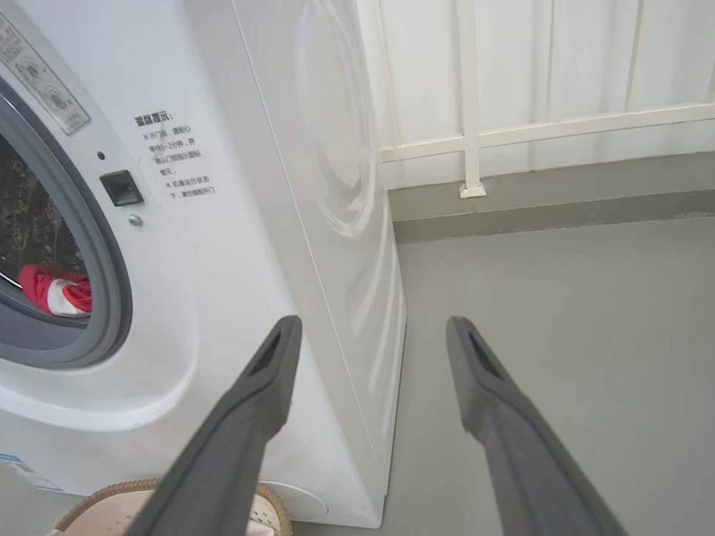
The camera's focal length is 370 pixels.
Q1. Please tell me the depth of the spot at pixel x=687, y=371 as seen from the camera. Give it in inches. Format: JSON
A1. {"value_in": 22.0}

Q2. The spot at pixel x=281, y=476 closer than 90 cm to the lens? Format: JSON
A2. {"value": true}

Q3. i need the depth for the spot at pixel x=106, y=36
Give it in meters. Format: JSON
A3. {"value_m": 0.181}

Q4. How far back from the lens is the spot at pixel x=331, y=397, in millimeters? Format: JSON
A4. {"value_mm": 309}

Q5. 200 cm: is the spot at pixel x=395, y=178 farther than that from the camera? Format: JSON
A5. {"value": false}

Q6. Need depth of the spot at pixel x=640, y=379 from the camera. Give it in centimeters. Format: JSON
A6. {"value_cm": 56.7}

